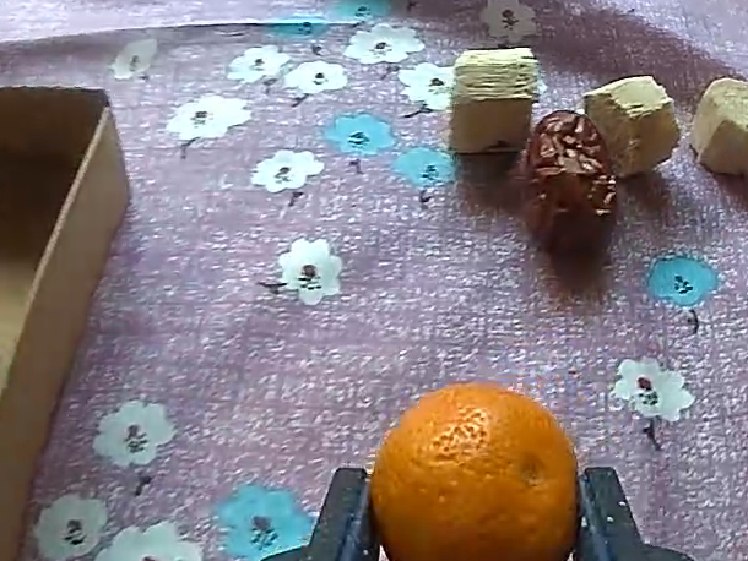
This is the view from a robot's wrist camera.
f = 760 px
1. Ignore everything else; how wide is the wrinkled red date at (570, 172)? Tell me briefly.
About 1in across.
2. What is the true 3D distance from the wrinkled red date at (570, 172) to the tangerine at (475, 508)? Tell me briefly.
About 5in, straight-line.
